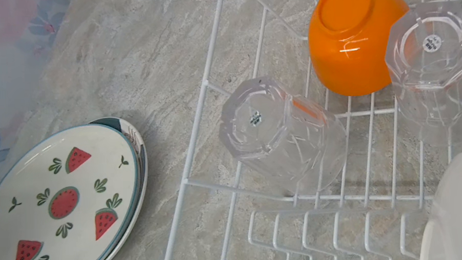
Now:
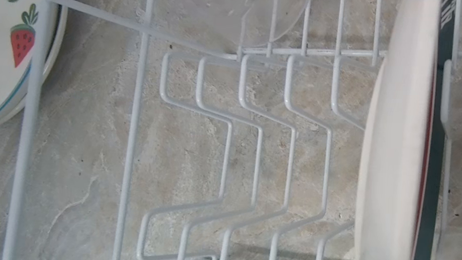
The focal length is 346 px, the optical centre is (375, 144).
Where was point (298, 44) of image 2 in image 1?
[337, 190]
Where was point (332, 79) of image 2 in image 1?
[364, 217]
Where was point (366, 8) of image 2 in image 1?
[386, 161]
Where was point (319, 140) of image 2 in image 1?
out of view
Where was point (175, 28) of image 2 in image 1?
[246, 178]
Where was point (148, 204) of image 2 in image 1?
out of view
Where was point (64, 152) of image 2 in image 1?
out of view
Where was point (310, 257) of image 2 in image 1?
out of view
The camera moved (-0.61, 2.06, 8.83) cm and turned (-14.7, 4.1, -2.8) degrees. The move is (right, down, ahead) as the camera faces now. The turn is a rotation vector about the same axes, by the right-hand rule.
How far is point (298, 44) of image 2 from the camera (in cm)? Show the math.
Same point in image 1: (337, 190)
Lens distortion: small, but non-square pixels can throw off triangulation
Depth by eye ≈ 26.2 cm
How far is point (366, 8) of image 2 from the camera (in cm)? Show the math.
Same point in image 1: (386, 161)
Lens distortion: small, but non-square pixels can throw off triangulation
Depth by eye ≈ 25.2 cm
